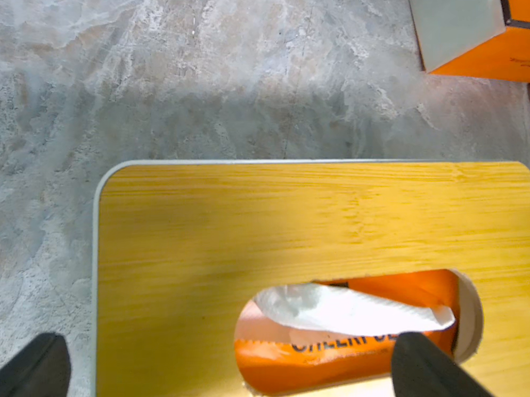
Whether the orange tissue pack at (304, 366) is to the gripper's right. yes
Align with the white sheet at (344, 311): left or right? right
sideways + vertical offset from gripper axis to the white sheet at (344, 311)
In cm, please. right by 4.9 centimeters and down by 3.9 centimeters
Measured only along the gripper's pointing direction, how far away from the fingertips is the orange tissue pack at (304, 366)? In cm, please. 3.0 centimeters
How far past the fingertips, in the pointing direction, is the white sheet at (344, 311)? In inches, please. 1.7 inches
